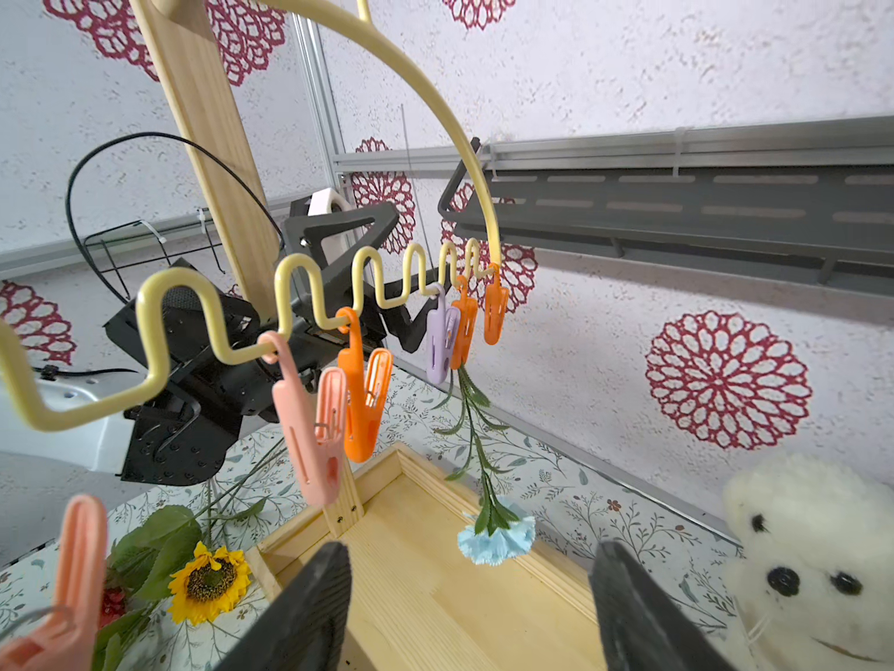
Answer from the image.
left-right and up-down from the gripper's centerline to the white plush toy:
right by 248 millimeters and down by 161 millimeters
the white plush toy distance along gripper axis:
85 millimeters
